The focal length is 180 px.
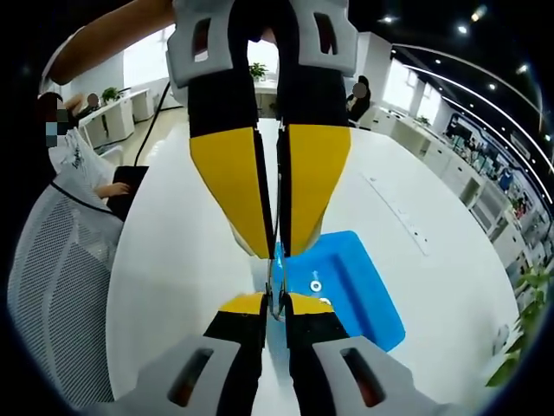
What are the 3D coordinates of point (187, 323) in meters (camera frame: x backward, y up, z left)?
(-0.168, -0.132, 0.109)

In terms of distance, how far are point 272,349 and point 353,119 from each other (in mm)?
2360

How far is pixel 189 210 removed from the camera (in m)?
0.297

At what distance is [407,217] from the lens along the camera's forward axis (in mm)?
369

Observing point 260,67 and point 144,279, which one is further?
point 260,67

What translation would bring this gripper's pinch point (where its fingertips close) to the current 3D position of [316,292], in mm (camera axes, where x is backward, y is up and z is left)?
(-96, -44, -45)

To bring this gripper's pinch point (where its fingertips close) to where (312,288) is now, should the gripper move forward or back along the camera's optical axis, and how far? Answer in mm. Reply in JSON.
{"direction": "forward", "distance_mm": 98}

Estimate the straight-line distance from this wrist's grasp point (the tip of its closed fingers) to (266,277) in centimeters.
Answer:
11.2

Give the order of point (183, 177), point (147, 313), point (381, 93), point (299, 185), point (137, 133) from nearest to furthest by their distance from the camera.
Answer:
1. point (299, 185)
2. point (147, 313)
3. point (183, 177)
4. point (137, 133)
5. point (381, 93)

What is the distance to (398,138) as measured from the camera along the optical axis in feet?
7.719

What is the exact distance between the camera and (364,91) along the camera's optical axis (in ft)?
5.236

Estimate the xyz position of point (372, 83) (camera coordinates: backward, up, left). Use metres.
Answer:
(-3.064, 2.983, -2.174)

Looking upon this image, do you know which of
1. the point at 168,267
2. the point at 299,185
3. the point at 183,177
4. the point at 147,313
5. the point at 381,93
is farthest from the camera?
the point at 381,93

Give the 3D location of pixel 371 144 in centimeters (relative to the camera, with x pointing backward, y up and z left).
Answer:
(-71.7, 30.9, -42.2)

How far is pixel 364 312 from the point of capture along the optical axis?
0.200 meters

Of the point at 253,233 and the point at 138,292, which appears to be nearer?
the point at 253,233

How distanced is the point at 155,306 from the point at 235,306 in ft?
0.579

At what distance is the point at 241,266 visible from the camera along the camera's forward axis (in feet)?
0.786

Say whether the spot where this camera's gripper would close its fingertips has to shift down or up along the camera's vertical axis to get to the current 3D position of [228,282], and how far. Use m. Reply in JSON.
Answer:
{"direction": "down", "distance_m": 0.030}

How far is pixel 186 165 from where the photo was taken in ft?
1.300

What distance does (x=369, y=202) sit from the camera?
0.387m

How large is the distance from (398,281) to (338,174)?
0.293 metres

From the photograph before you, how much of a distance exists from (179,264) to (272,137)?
48.8cm

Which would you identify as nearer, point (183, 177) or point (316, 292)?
point (316, 292)

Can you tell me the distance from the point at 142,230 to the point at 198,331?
195 millimetres

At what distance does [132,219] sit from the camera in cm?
25.8

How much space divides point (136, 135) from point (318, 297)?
352.7cm
